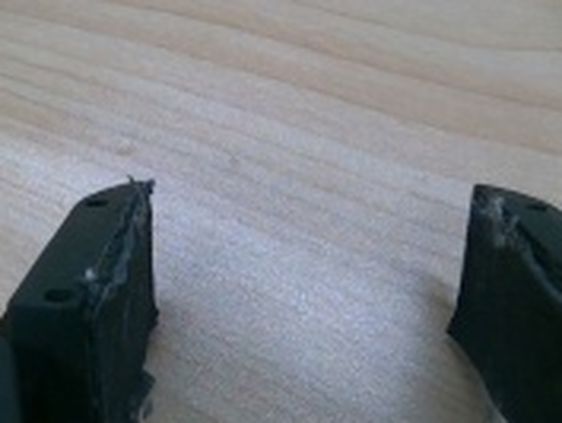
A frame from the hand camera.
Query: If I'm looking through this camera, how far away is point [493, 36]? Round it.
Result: 14 centimeters
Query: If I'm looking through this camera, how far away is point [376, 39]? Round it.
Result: 14 centimeters
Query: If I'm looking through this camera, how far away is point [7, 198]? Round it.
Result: 12 centimeters
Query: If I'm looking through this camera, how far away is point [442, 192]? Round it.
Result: 12 centimeters
